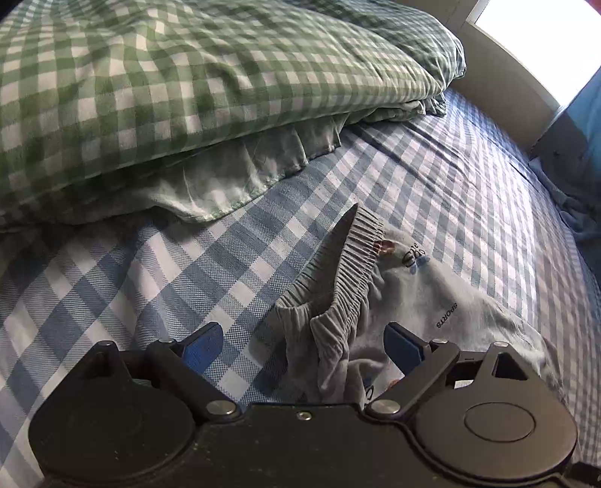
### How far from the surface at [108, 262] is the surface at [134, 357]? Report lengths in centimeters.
Just about 10.9 centimeters.

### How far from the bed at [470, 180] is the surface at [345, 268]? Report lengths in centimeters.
Just about 36.5 centimeters.

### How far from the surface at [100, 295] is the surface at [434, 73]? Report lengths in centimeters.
Just about 56.7 centimeters.

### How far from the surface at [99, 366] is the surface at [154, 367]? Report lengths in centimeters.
Just about 2.4 centimeters.

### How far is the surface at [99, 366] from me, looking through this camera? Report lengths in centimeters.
Approximately 7.4 centimeters.

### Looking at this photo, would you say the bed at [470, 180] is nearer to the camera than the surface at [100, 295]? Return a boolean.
false

